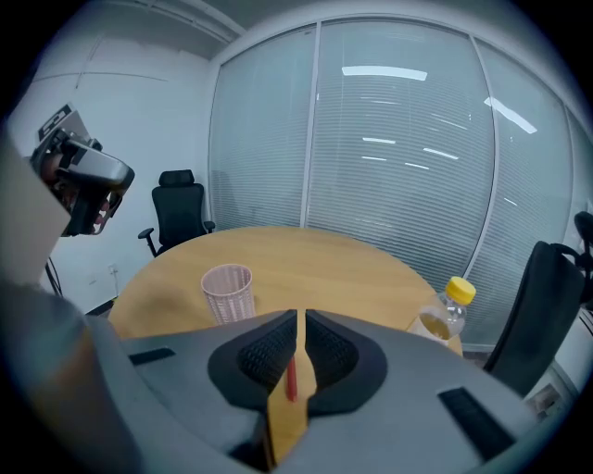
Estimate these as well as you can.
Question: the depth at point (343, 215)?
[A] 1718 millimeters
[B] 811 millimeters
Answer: B

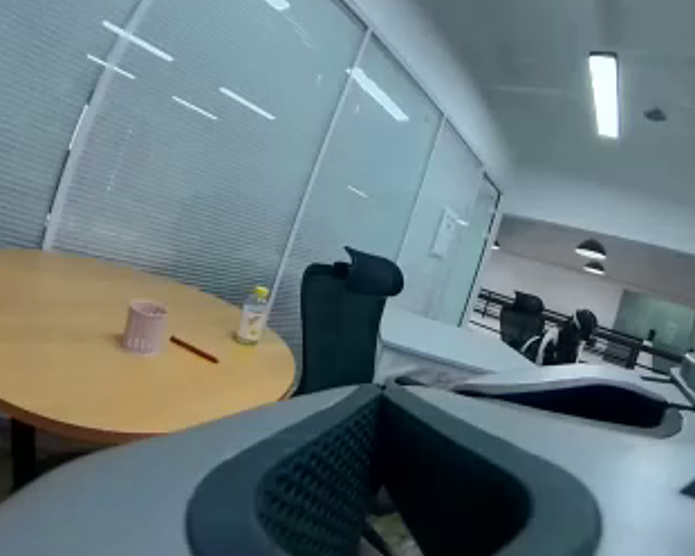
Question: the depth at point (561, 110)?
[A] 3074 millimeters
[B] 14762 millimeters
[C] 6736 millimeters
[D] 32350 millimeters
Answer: A

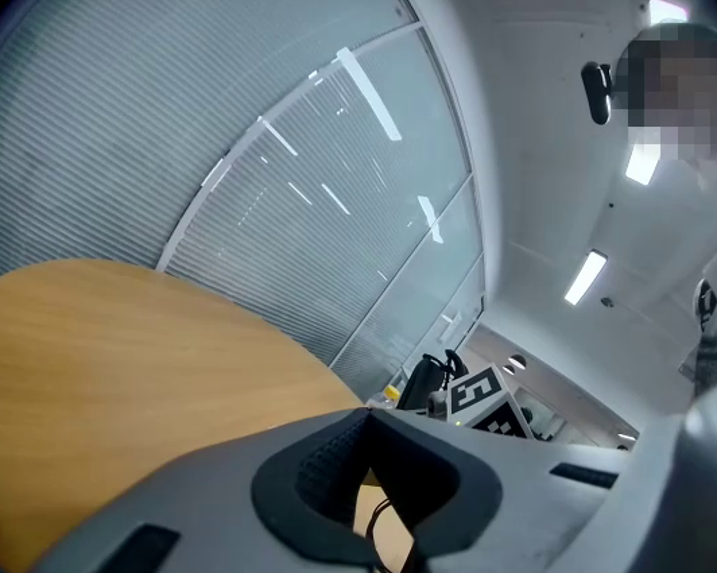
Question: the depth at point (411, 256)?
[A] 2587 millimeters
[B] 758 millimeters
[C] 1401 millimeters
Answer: C

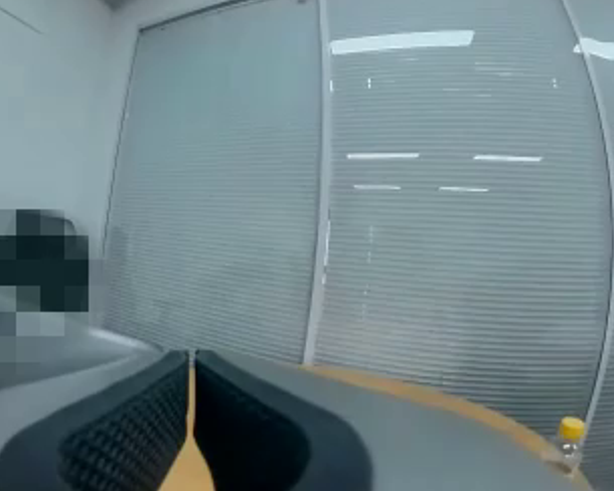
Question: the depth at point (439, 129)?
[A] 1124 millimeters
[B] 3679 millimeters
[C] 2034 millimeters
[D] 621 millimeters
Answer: A

